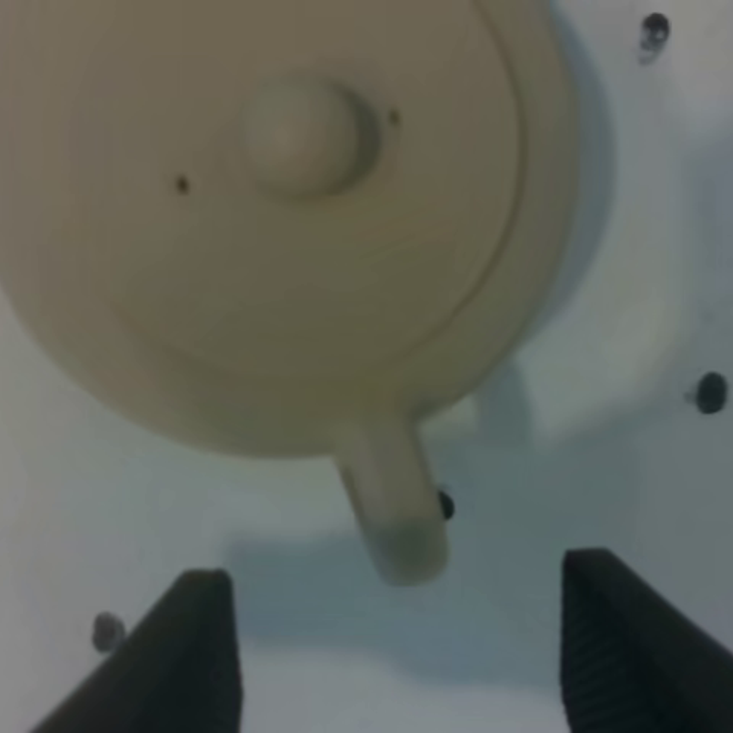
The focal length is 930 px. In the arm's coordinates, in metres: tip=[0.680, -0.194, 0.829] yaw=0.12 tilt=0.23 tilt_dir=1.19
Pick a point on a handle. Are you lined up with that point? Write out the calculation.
Handle: at (393, 512)
Going straight down, the gripper lands at: (361, 559)
Gap right in the image ≈ 0.005 m
Gap up in the image ≈ 0.007 m
Image right, in the arm's axes = (cos(yaw), sin(yaw)) = (cos(0.12), sin(0.12)) = (0.993, 0.120)
Image up, in the arm's axes = (-sin(yaw), cos(yaw)) = (-0.120, 0.993)
Move = gap right × image right + gap up × image up = 0.005 × (0.993, 0.120) + 0.007 × (-0.120, 0.993) = (0.004, 0.008) m
Target = tip + move = (0.680, -0.194) + (0.004, 0.008) = (0.684, -0.186) m
Length of the move = √(0.004² + 0.008²) = 0.009 m
Lined up (within 0.02 m)? 0.009 < 0.02, so yes
